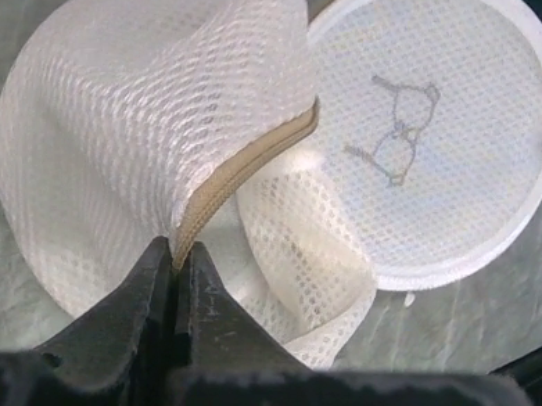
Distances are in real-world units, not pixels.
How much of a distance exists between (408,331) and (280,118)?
10.50 inches

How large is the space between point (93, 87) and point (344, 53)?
15.7 cm

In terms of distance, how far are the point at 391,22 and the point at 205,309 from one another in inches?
9.20

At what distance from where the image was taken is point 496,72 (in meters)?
0.311

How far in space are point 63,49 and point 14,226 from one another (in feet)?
0.241

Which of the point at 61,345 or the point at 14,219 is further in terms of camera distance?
the point at 14,219

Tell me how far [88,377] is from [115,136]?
0.332 feet

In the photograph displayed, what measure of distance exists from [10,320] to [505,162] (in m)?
0.252

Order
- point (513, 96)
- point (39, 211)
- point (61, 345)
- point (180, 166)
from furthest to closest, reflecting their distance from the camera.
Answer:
point (513, 96) → point (39, 211) → point (180, 166) → point (61, 345)

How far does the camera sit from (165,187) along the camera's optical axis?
0.145 meters

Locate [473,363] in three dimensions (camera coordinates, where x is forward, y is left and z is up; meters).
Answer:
(0.438, -0.139, -0.112)

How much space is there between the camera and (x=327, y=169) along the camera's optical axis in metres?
0.303

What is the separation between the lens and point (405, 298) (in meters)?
0.389

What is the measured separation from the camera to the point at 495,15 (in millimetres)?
301

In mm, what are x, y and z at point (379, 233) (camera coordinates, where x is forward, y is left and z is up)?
(315, -54, -15)

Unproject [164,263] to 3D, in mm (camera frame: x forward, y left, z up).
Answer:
(120, 22, -12)

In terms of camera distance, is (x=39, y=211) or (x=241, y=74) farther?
(x=39, y=211)

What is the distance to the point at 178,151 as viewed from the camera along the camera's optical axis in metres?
0.145

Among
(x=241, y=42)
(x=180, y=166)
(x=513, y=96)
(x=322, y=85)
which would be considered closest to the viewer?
(x=180, y=166)

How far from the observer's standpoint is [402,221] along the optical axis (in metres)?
0.318

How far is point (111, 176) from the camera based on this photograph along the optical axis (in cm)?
16.5

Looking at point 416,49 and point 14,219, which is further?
point 416,49

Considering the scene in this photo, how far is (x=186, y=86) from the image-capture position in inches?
6.11
